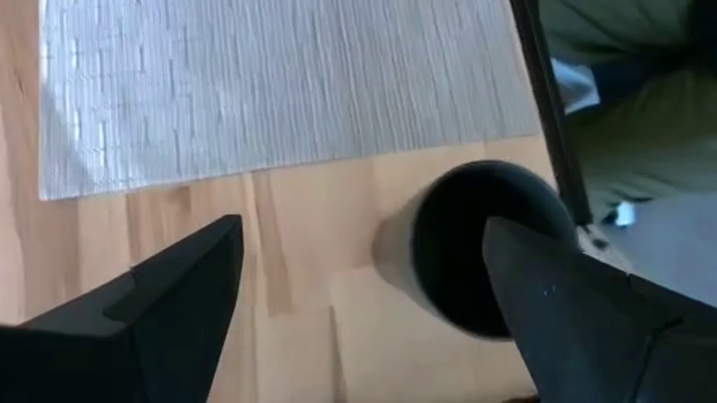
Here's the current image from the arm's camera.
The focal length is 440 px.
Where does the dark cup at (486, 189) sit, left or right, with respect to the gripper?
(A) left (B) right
(B)

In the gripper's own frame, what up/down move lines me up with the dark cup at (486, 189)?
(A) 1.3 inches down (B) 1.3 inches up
(A)

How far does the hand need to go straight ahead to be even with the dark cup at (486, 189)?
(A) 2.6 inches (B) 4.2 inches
(B)

